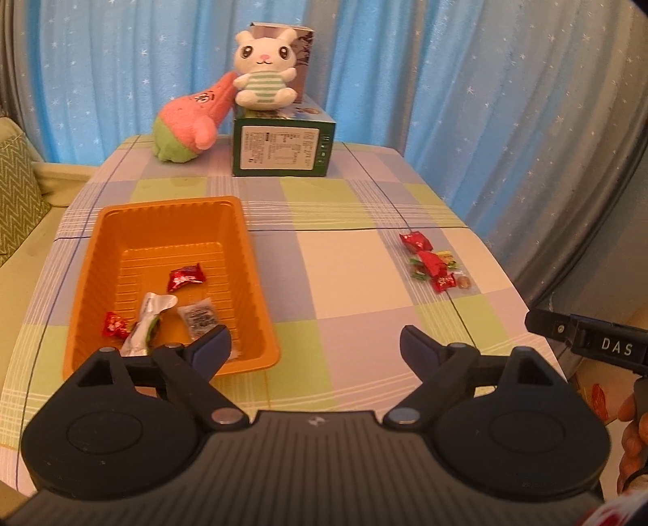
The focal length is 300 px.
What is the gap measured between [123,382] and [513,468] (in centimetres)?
9.5

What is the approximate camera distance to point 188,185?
1.771 feet

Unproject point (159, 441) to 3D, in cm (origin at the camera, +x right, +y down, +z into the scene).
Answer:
(-3.2, 3.8, 4.7)

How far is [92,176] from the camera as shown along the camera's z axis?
512 millimetres

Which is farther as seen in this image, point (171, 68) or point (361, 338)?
point (171, 68)

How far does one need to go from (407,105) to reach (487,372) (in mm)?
854

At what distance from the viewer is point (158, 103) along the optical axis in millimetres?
803

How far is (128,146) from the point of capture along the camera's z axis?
2.086ft

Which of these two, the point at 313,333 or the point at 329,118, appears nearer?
the point at 313,333

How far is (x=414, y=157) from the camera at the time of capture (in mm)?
966

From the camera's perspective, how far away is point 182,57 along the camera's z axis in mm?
709

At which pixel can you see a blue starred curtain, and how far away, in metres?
[405, 81], 0.727 metres

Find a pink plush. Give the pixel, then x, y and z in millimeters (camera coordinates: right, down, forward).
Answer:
(190, 121), at (-258, -276, 543)

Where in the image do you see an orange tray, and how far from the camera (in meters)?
(162, 243), 0.409 meters

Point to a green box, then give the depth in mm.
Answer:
(284, 148), 575 mm

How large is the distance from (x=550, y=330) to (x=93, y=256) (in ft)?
1.539

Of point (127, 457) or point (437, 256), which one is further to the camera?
point (437, 256)

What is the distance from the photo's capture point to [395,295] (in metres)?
0.429

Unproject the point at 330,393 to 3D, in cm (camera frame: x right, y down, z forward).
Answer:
(1.6, 15.0, 30.4)

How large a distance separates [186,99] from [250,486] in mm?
699

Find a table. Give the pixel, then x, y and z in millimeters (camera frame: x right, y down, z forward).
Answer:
(344, 259), at (44, 6, 467)

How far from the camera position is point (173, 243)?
1.362ft

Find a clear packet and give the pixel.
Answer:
[199,318]
